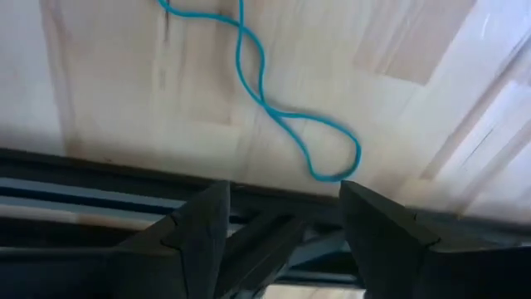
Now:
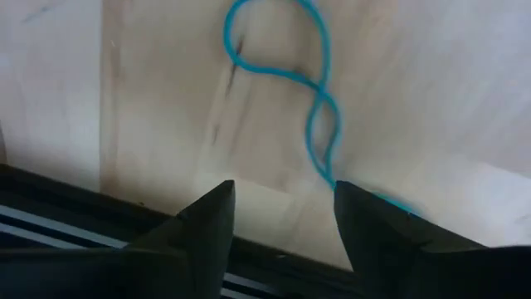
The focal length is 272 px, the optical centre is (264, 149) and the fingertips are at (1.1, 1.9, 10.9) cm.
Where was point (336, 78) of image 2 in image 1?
[251, 13]
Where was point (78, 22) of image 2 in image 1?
out of view
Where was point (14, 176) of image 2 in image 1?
out of view
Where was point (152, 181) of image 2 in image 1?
[113, 139]
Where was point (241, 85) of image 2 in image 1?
[175, 30]
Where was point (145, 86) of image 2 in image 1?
[91, 43]
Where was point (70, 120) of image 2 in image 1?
[24, 85]
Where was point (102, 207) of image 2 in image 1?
[74, 167]
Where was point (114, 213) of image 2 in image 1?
[83, 172]
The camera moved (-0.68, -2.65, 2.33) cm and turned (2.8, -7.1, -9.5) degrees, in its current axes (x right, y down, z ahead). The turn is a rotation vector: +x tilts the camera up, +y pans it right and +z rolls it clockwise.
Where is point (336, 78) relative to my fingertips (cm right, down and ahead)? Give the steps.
Match in image 1: (251, 13)
Lens distortion: small
Without the rotation = (251, 13) rotated by (-2.8, 7.1, 9.5) degrees = (306, 31)
Shift in y = 31 − 78 = -47 px
Pixels from centre = 31 − 149 = -118 px
Depth = (focal length × move down − pixels from centre × move ahead) ÷ shift = (272 × (-2.65) − (-118) × 2.33) ÷ (-47) = (-720.8 − (-274.94)) ÷ (-47) = -445.86 ÷ (-47) = 9.5 cm
Right of the camera = (x − centre x) × depth ÷ focal length = (336 − 264) × 9.5 ÷ 272 = 2.5 cm
Down from the camera = (y − centre y) × depth ÷ focal length = (78 − 149) × 9.5 ÷ 272 = -2.5 cm
From the fingertips = (right, down, depth) − fingertips = (2.5, -2.5, 9.5) − (1.1, 1.9, 10.9) = (1.4, -4.4, -1.4) cm
Would the fingertips close on that exact spot? no
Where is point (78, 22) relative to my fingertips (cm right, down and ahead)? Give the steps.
Match in image 1: out of view, so can't triangulate
Depth by eye ≈ 9.4 cm
Right of the camera ≈ -6.6 cm
Down from the camera ≈ -4.5 cm
From the fingertips = (right, down, depth) − fingertips = (-6.6, -4.5, 9.4) − (1.1, 1.9, 10.9) = (-7.7, -6.4, -1.5) cm
Would the fingertips close on that exact spot? no
